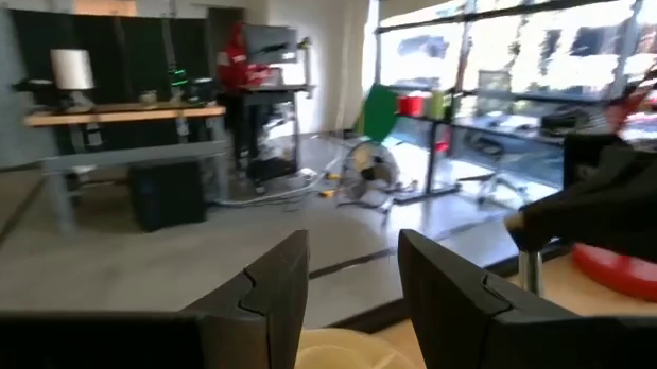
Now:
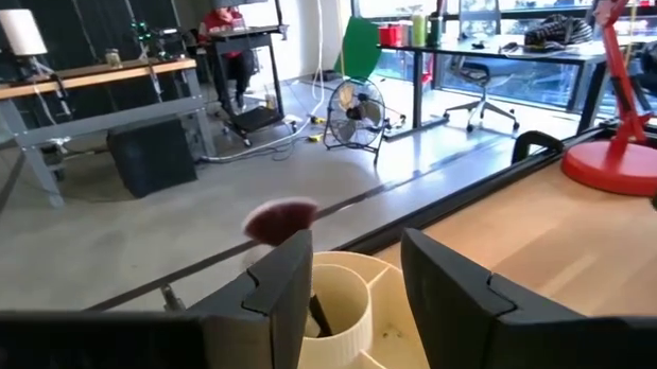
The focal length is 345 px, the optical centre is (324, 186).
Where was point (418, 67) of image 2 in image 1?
[435, 135]
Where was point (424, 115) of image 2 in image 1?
[436, 182]
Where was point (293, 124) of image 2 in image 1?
[307, 177]
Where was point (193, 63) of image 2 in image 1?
[220, 110]
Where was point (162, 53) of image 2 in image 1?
[193, 99]
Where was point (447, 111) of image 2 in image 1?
[459, 181]
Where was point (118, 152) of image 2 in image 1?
[136, 185]
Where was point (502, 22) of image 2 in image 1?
[516, 103]
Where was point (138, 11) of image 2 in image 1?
[180, 60]
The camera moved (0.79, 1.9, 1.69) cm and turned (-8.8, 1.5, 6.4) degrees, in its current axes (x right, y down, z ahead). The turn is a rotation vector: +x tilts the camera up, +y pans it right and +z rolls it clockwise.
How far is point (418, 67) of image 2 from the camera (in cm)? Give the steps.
Same point in image 1: (435, 135)
Lens distortion: small
Corrected for the turn = (435, 135) rotated by (8.8, -1.5, -6.4) degrees = (420, 68)
Parallax in x = 420 − 418 = 2 px, too small to triangulate
Depth ≈ 278.0 cm
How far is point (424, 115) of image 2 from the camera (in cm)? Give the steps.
Same point in image 1: (436, 182)
Lens distortion: small
Corrected for the turn = (436, 182) rotated by (8.8, -1.5, -6.4) degrees = (424, 117)
Parallax in y = 117 − 115 = 2 px, too small to triangulate
Depth ≈ 328.9 cm
